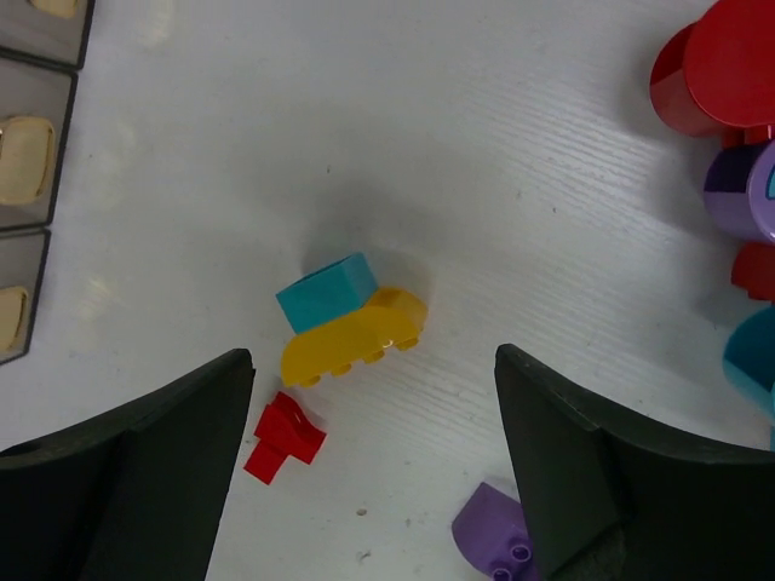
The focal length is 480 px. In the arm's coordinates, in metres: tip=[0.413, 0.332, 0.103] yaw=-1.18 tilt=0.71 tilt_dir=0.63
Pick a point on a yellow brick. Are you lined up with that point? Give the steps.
Yellow brick: pixel (352, 337)
Going straight down, the gripper lands at: (397, 324)
Offset right in the image ≈ -0.018 m
Offset up in the image ≈ -0.006 m
Image right, in the arm's axes = (cos(yaw), sin(yaw)) = (cos(-1.18), sin(-1.18)) = (0.381, -0.925)
Image up, in the arm's axes = (-sin(yaw), cos(yaw)) = (0.925, 0.381)
Move = offset right × image right + offset up × image up = -0.018 × (0.381, -0.925) + (-0.006) × (0.925, 0.381) = (-0.012, 0.014) m
Target = tip + move = (0.413, 0.332) + (-0.012, 0.014) = (0.401, 0.346) m
Distance to move = √((-0.012)² + 0.014²) = 0.018 m
Lined up (within 0.02 m)? 0.018 < 0.02, so yes
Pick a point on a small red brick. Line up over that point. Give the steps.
Small red brick: pixel (285, 437)
Going straight down, the gripper lands at: (397, 324)
Offset right in the image ≈ -0.059 m
Offset up in the image ≈ -0.063 m
Image right, in the arm's axes = (cos(yaw), sin(yaw)) = (cos(-1.18), sin(-1.18)) = (0.381, -0.925)
Image up, in the arm's axes = (-sin(yaw), cos(yaw)) = (0.925, 0.381)
Move = offset right × image right + offset up × image up = -0.059 × (0.381, -0.925) + (-0.063) × (0.925, 0.381) = (-0.081, 0.031) m
Target = tip + move = (0.413, 0.332) + (-0.081, 0.031) = (0.332, 0.363) m
Distance to move = √((-0.081)² + 0.031²) = 0.087 m
Already lined up (within 0.02 m)? 0.087 ≥ 0.02, so no
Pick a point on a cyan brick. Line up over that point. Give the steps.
Cyan brick: pixel (327, 291)
Going straight down, the gripper lands at: (397, 324)
Offset right in the image ≈ -0.027 m
Offset up in the image ≈ 0.012 m
Image right, in the arm's axes = (cos(yaw), sin(yaw)) = (cos(-1.18), sin(-1.18)) = (0.381, -0.925)
Image up, in the arm's axes = (-sin(yaw), cos(yaw)) = (0.925, 0.381)
Move = offset right × image right + offset up × image up = -0.027 × (0.381, -0.925) + 0.012 × (0.925, 0.381) = (0.001, 0.030) m
Target = tip + move = (0.413, 0.332) + (0.001, 0.030) = (0.414, 0.362) m
Distance to move = √(0.001² + 0.030²) = 0.030 m
Already lined up (within 0.02 m)? 0.030 ≥ 0.02, so no
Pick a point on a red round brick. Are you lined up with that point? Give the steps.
Red round brick: pixel (715, 79)
Going straight down, the gripper lands at: (397, 324)
Offset right in the image ≈ 0.097 m
Offset up in the image ≈ 0.080 m
Image right, in the arm's axes = (cos(yaw), sin(yaw)) = (cos(-1.18), sin(-1.18)) = (0.381, -0.925)
Image up, in the arm's axes = (-sin(yaw), cos(yaw)) = (0.925, 0.381)
Move = offset right × image right + offset up × image up = 0.097 × (0.381, -0.925) + 0.080 × (0.925, 0.381) = (0.111, -0.059) m
Target = tip + move = (0.413, 0.332) + (0.111, -0.059) = (0.524, 0.273) m
Distance to move = √(0.111² + (-0.059)²) = 0.126 m
Lined up (within 0.02 m)? 0.126 ≥ 0.02, so no
